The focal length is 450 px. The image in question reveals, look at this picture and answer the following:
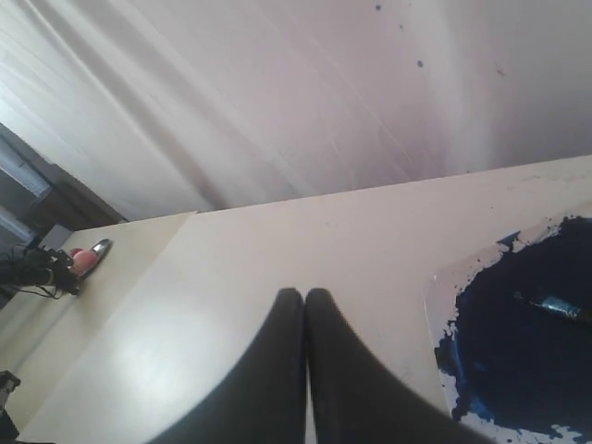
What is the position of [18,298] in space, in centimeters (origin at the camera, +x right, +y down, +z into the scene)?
(-128.6, 44.8, 214.2)

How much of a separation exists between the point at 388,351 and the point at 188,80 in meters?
0.780

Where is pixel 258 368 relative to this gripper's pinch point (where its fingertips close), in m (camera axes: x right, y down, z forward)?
(-0.008, -0.005, -0.041)

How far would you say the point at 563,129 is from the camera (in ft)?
2.150

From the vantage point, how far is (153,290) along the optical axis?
3.872ft

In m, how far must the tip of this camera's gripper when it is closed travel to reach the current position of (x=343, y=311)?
0.557

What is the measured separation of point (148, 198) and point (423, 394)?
1670mm

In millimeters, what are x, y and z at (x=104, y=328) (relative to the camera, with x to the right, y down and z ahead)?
(-500, 333, 1206)

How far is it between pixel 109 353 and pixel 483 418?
898 millimetres

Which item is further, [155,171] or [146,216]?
[146,216]

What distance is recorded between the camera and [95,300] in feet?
4.665

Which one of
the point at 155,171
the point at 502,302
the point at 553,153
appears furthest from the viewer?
the point at 155,171

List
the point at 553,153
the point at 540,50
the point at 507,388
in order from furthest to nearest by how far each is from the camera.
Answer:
the point at 553,153
the point at 540,50
the point at 507,388

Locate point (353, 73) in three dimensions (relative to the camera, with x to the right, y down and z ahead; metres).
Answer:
(0.101, -0.222, 0.787)

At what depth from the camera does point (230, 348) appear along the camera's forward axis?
0.775m

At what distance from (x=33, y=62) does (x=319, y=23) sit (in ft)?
3.631

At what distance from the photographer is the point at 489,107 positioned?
69.2 cm

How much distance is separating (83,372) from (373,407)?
3.947 ft

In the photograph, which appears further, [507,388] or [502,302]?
[502,302]

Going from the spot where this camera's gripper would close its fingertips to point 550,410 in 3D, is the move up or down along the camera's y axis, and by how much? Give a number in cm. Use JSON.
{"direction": "down", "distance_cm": 14.6}

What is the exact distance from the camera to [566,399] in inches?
15.57

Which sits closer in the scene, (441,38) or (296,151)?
(441,38)

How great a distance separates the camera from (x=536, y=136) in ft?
2.256

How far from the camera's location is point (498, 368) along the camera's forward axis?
45.4 centimetres

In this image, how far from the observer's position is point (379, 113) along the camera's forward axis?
32.62 inches

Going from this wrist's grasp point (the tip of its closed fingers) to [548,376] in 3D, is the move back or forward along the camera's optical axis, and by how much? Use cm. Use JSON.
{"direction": "forward", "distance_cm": 29.8}

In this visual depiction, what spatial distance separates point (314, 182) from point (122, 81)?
59.3 cm
